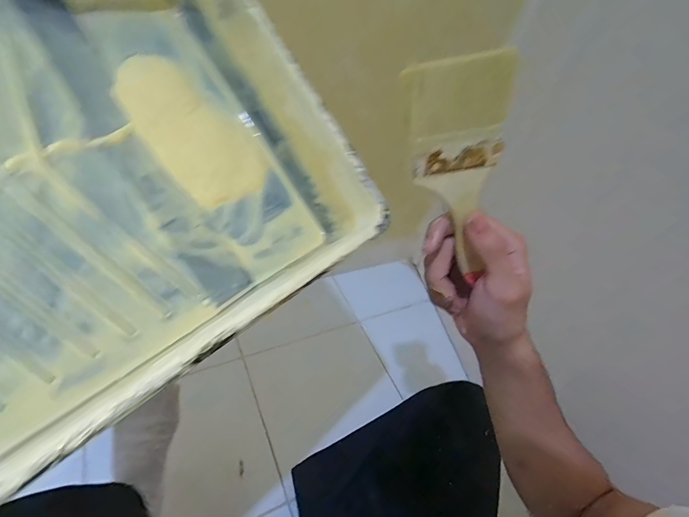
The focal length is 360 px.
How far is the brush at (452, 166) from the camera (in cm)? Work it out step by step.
Opposite edges: (507, 47), (471, 286)
Real size across the line of sight ≈ 15.7 cm
Size in the image = √((507 − 471)² + (286 − 47)²) = 242 px
Depth = focal length × real size / size in the image = 360 × 15.7 / 242 = 23.4 cm
